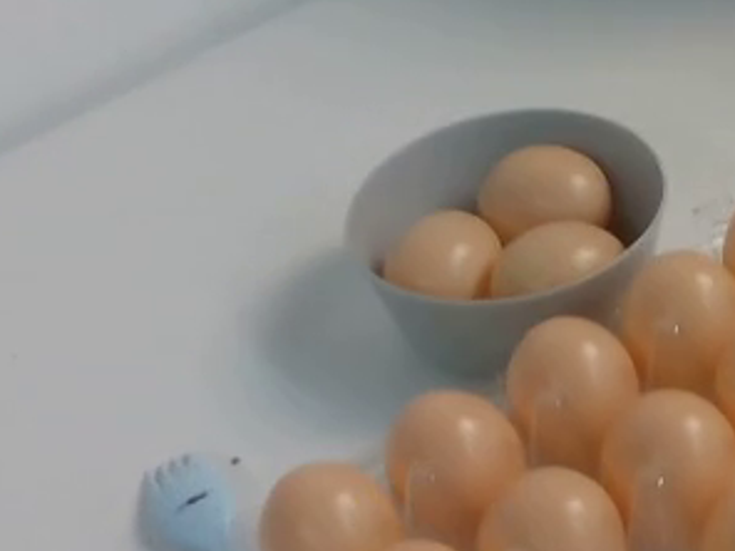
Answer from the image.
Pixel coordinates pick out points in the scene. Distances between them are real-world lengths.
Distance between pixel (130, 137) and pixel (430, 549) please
about 16.0 in
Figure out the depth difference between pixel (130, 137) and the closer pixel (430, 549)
about 13.9 in
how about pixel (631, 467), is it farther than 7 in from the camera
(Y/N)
Y
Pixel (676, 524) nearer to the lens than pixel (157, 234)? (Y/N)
Y
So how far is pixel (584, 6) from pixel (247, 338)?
about 10.7 in
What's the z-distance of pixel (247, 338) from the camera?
about 24.3 in
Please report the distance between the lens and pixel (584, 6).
about 30.2 in
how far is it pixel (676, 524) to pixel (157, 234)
about 13.2 in
